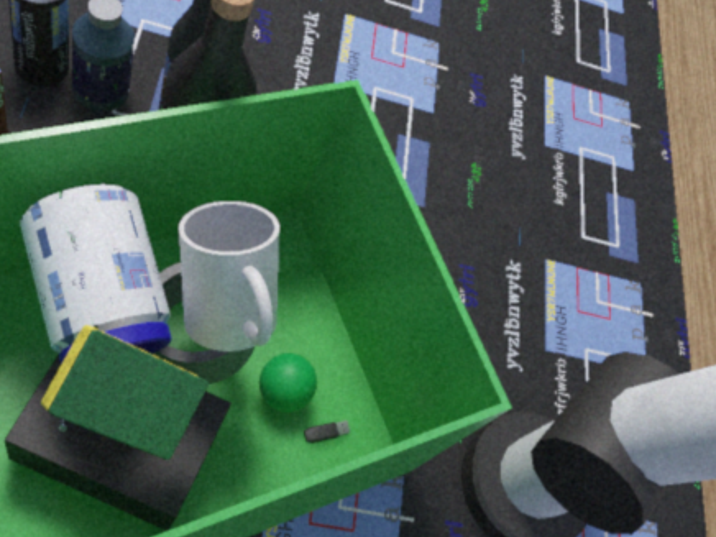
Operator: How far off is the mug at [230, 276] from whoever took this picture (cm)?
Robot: 60 cm
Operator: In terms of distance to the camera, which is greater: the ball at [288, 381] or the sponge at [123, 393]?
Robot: The ball
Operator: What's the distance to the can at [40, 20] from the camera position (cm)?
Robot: 78 cm
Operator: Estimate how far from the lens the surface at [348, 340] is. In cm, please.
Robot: 84 cm
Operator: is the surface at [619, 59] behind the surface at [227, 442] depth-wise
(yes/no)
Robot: Yes
